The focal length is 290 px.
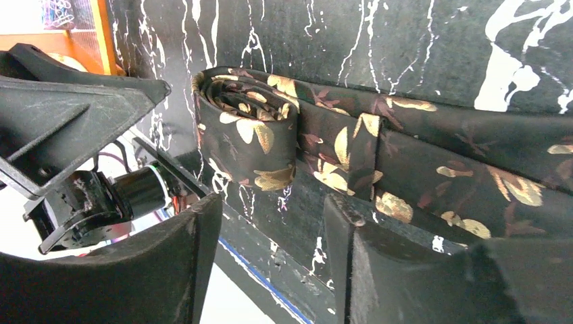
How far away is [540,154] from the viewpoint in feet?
0.368

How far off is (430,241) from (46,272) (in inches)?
6.52

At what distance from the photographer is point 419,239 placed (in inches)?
6.47

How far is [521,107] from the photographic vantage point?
11.3 centimetres

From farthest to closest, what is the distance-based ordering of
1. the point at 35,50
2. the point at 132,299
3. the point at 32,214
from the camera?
1. the point at 32,214
2. the point at 35,50
3. the point at 132,299

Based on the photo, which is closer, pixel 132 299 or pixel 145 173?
pixel 132 299

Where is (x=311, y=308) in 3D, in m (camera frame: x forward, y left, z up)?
(0.270, -0.023, -0.133)

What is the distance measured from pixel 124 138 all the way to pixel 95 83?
0.255 metres

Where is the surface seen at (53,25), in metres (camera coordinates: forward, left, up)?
(0.397, 0.320, 0.191)

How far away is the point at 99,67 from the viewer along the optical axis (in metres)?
0.384

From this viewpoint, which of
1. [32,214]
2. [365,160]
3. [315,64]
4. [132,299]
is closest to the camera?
[132,299]

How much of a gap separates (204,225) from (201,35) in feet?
0.610

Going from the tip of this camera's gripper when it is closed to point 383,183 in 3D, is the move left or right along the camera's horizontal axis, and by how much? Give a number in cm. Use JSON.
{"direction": "right", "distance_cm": 5.8}

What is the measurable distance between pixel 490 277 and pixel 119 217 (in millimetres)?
385

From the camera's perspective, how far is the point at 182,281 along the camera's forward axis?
91mm

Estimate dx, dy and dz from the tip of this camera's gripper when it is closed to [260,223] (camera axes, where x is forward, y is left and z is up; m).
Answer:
(0.131, 0.017, -0.038)

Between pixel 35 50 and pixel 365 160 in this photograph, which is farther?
pixel 35 50

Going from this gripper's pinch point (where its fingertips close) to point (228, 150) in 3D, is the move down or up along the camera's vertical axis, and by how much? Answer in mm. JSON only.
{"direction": "up", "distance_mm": 26}

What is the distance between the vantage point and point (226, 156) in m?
0.177

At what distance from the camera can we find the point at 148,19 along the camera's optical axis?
297 mm

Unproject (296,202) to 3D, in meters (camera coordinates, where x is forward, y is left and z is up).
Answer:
(0.231, -0.007, -0.029)

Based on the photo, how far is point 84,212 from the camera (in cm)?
31.3

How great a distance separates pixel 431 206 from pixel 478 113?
1.80 inches

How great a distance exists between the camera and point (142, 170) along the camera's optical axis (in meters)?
0.389

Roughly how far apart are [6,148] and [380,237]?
0.196m

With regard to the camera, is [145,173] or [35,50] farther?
[145,173]

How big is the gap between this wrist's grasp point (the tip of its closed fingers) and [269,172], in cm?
2.5
